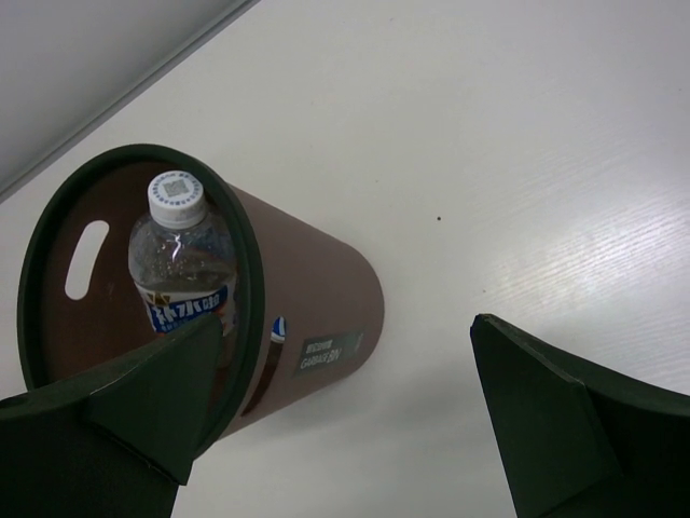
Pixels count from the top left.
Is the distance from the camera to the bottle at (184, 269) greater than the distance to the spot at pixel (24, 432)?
yes
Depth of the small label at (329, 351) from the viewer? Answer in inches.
12.3
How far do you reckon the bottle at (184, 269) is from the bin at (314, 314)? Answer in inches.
3.3
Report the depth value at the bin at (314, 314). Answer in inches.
10.8
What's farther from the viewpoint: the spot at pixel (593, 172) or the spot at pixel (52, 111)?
spot at pixel (52, 111)
